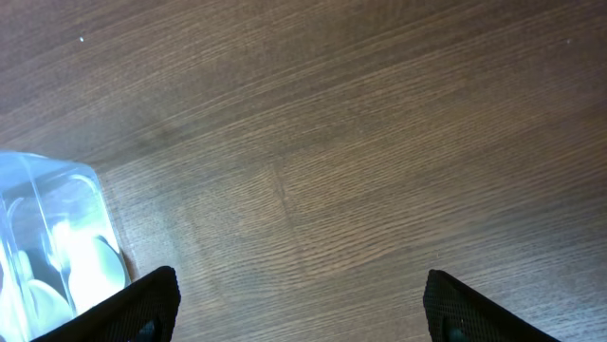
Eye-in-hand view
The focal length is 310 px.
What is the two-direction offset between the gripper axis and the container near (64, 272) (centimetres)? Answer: left by 21.4 cm, down by 12.6 cm
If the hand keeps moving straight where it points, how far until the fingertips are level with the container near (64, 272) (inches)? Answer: 5.4 in
